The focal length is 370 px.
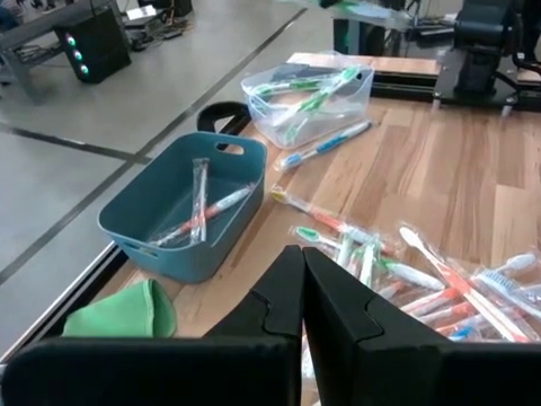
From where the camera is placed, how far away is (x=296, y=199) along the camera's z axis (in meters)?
0.509

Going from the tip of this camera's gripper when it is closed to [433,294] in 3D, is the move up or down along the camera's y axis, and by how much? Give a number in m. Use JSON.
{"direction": "down", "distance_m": 0.073}

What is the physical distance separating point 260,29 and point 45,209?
274.3 centimetres

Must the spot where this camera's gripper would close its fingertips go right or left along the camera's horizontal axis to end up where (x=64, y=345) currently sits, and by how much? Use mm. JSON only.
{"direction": "left", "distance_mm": 29}

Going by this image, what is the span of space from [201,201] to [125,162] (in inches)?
75.05

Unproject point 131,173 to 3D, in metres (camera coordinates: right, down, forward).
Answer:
(-0.815, -0.175, 2.126)

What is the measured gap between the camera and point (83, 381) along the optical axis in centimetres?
3.5

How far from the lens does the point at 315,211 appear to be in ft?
1.592

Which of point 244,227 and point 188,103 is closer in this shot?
point 244,227

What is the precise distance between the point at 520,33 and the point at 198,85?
265.0cm

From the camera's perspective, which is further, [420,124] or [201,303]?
[420,124]

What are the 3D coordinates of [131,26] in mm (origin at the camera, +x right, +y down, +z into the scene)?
(-1452, -1838, 3777)

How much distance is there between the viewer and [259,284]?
79 mm

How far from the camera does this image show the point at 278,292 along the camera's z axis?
0.245 feet

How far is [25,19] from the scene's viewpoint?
2924 millimetres

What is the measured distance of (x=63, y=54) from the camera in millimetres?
3607

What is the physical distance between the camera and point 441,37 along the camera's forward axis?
7.960 feet

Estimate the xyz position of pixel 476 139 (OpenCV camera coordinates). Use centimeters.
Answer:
(31.6, -9.8, 56.0)

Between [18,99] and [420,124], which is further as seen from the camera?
[18,99]

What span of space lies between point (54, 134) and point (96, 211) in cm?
110.5

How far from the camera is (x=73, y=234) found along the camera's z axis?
1.790 metres

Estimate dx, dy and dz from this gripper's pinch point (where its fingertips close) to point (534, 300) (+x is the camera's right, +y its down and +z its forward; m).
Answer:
(0.232, 0.069, 0.222)

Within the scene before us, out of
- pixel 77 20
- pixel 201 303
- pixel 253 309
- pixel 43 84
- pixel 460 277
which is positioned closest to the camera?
pixel 253 309

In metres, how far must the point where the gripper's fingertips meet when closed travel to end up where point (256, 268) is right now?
0.327

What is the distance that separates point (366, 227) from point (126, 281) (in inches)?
11.89

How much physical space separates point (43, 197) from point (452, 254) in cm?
223.2

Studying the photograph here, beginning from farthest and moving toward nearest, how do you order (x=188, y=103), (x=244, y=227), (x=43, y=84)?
(x=43, y=84) > (x=188, y=103) > (x=244, y=227)
